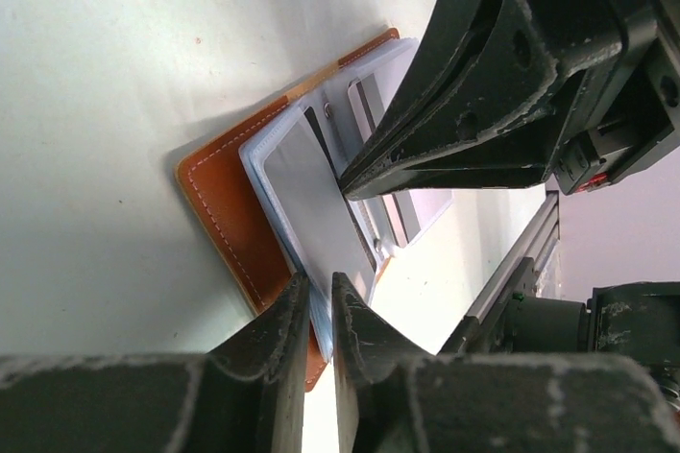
<question>Does the brown card holder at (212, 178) lie left or right of the jaws?</question>
<answer>left</answer>
<question>how far do I still have to push forward to be even with the brown card holder</question>
<answer>1.4 centimetres</answer>
